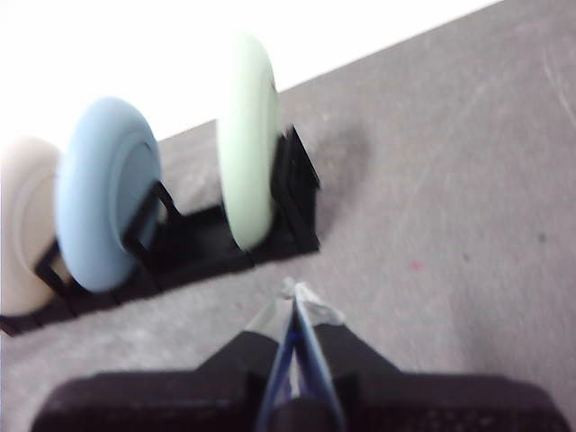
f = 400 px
Relative to the gripper, the sage green plate @ (247, 136) is on the left.
In gripper coordinates, the vertical delta from the gripper's pointing axis to the sage green plate @ (247, 136) is 1.8cm up.
The forward distance from the fingertips along the gripper's pointing direction to the sage green plate @ (247, 136) is 18.7cm.
